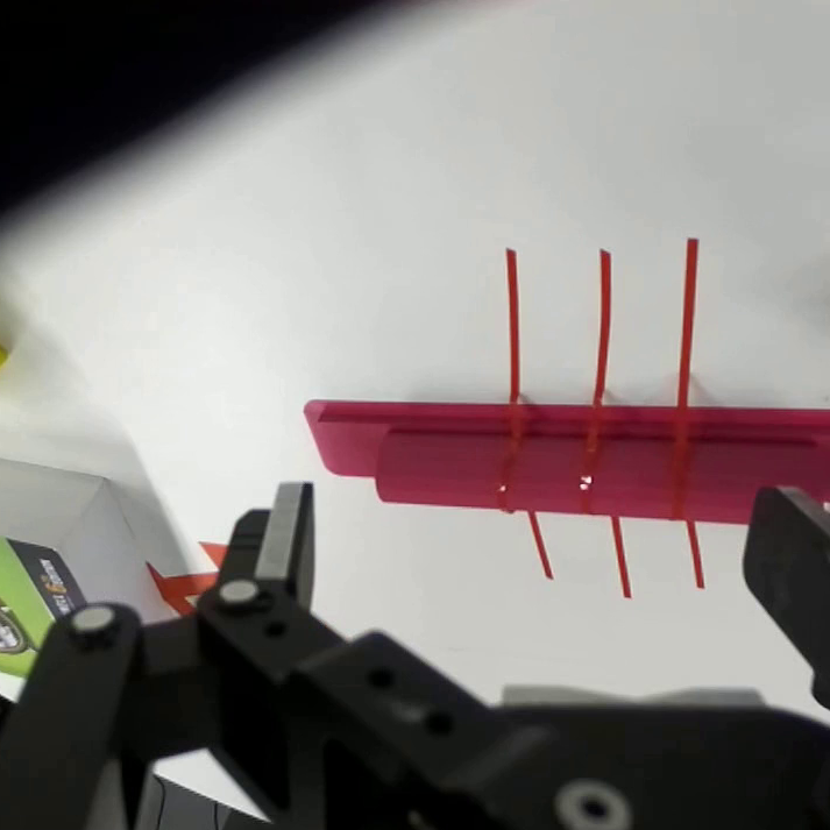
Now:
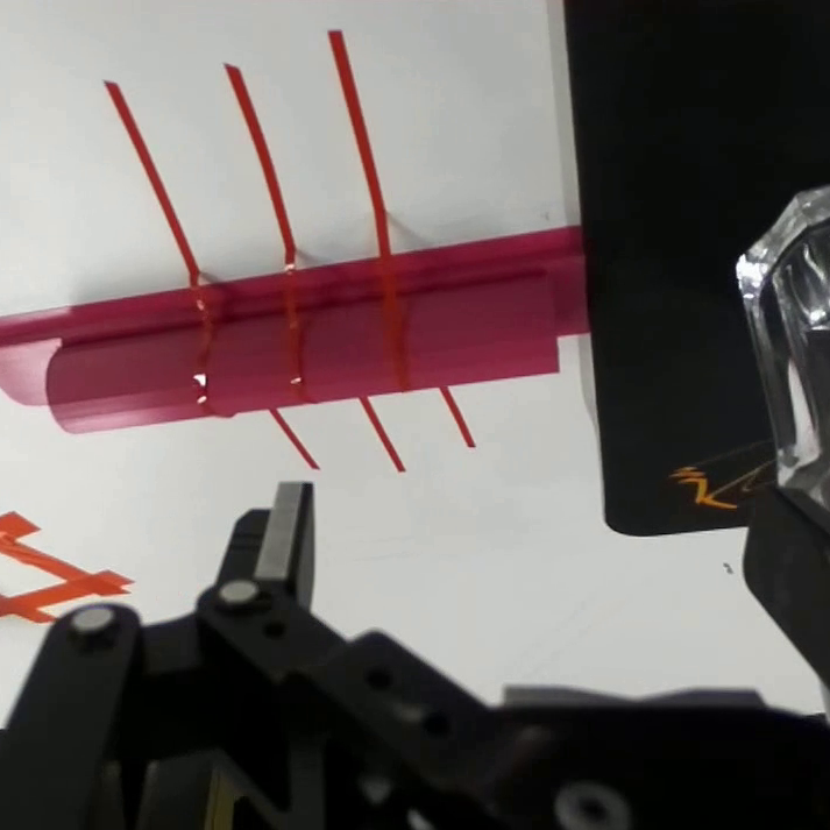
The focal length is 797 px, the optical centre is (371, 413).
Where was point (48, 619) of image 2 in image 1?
hidden
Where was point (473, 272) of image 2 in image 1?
[751, 433]
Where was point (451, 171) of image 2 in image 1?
[753, 351]
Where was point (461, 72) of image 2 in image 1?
[784, 281]
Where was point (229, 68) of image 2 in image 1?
[603, 252]
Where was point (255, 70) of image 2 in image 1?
[622, 257]
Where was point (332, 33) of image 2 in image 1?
[690, 240]
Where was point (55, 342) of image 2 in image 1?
[384, 427]
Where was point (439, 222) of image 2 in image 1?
[731, 389]
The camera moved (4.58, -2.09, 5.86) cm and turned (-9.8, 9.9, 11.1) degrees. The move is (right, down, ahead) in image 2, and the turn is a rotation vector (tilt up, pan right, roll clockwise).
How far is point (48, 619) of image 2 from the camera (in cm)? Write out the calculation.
Same point in image 1: hidden, so can't triangulate
Depth ≈ 46.0 cm
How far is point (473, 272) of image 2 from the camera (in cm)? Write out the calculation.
Same point in image 1: (751, 433)
Lens distortion: small
Corrected for the turn = (751, 433) rotated by (9.8, -9.9, -11.1) degrees = (583, 242)
Shift in x = 583 - 473 = 110 px
Pixels from centre = 583 - 371 = 212 px
Depth = (focal length × move right - pixels from centre × move ahead) / shift = (797 × 4.58 - 212 × 5.86) / 110 = (3650.26 - 1242.32) / 110 = 2407.94 / 110 = 21.9 cm
